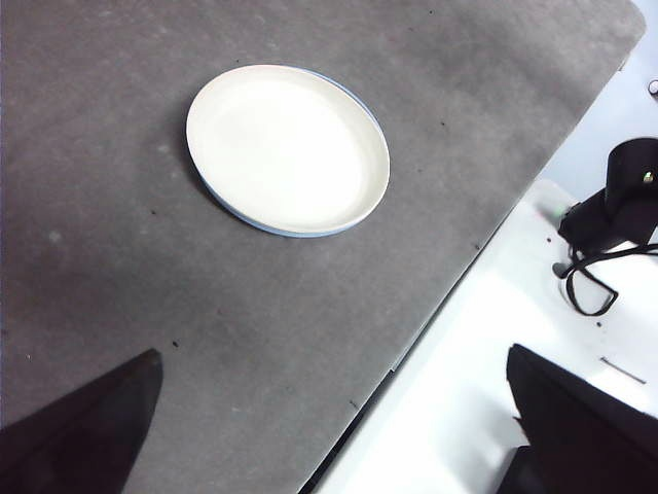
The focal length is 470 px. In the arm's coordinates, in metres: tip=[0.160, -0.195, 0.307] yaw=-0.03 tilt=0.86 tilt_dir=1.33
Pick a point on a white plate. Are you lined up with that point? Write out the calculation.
White plate: at (289, 150)
Where the gripper would land if lowered vertically: (256, 448)
Offset right in the picture ≈ 0.013 m
Offset up in the picture ≈ 0.282 m
Picture right, in the arm's axes = (cos(yaw), sin(yaw)) = (cos(-0.03), sin(-0.03)) = (1.000, -0.030)
Picture up, in the arm's axes = (-sin(yaw), cos(yaw)) = (0.030, 1.000)
Move = offset right × picture right + offset up × picture up = 0.013 × (1.000, -0.030) + 0.282 × (0.030, 1.000) = (0.021, 0.282) m
Target = tip + move = (0.160, -0.195) + (0.021, 0.282) = (0.181, 0.087) m
Distance to move = √(0.021² + 0.282²) = 0.283 m
Lined up (within 0.02 m)? 0.283 ≥ 0.02, so no
